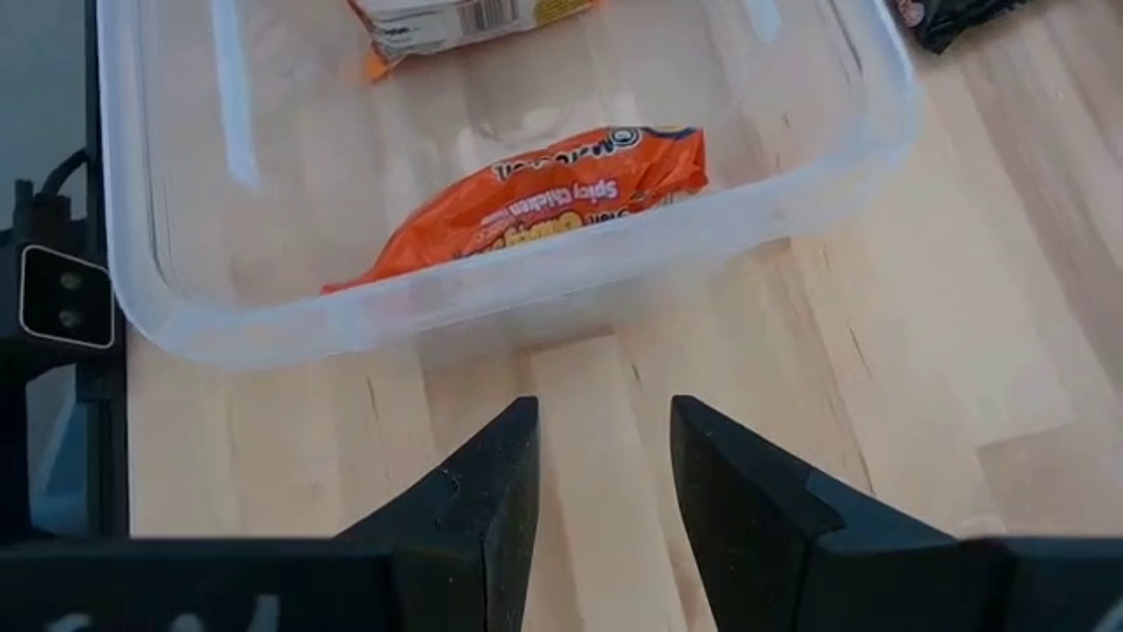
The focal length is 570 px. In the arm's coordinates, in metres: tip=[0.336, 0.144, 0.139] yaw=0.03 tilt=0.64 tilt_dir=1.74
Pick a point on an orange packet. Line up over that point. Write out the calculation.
Orange packet: at (615, 172)
Where the gripper would land: (617, 452)
Gap right in the picture ≈ 0.001 m
Gap up in the picture ≈ 0.083 m
Picture right, in the arm's axes = (cos(yaw), sin(yaw)) = (cos(0.03), sin(0.03)) = (1.000, 0.030)
Picture up, in the arm's axes = (-sin(yaw), cos(yaw)) = (-0.030, 1.000)
Move = gap right × picture right + gap up × picture up = 0.001 × (1.000, 0.030) + 0.083 × (-0.030, 1.000) = (-0.001, 0.083) m
Goal = tip + move = (0.336, 0.144) + (-0.001, 0.083) = (0.335, 0.227) m
Distance to move = √((-0.001)² + 0.083²) = 0.083 m
Lined up to begin with (within 0.02 m)? 0.083 ≥ 0.02, so no
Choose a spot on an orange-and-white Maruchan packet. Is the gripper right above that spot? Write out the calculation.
Orange-and-white Maruchan packet: at (414, 27)
Where the gripper would land: (617, 452)
Gap right in the picture ≈ -0.097 m
Gap up in the picture ≈ 0.209 m
Picture right, in the arm's axes = (cos(yaw), sin(yaw)) = (cos(0.03), sin(0.03)) = (1.000, 0.030)
Picture up, in the arm's axes = (-sin(yaw), cos(yaw)) = (-0.030, 1.000)
Move = gap right × picture right + gap up × picture up = -0.097 × (1.000, 0.030) + 0.209 × (-0.030, 1.000) = (-0.103, 0.206) m
Goal = tip + move = (0.336, 0.144) + (-0.103, 0.206) = (0.233, 0.350) m
Distance to move = √((-0.103)² + 0.206²) = 0.230 m
Lined up (within 0.02 m)? 0.230 ≥ 0.02, so no
